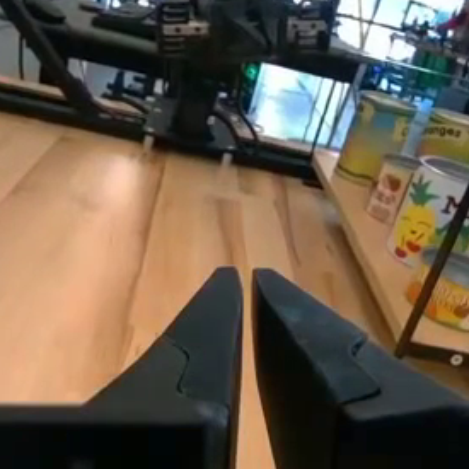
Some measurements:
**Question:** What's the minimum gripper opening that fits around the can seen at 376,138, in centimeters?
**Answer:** ~6.2cm

